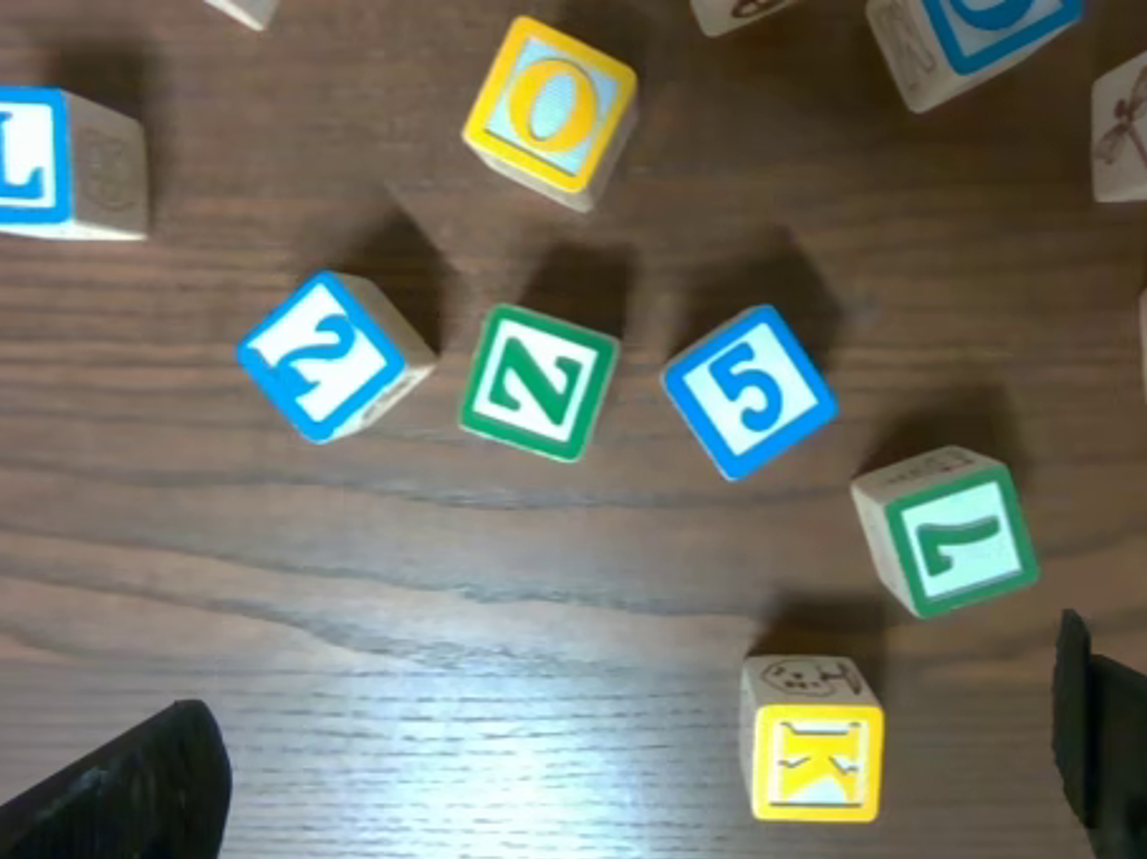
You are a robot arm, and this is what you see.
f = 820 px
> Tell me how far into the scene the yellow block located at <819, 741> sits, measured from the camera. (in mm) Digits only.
197
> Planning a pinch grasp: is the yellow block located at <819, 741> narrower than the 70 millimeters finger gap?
Yes
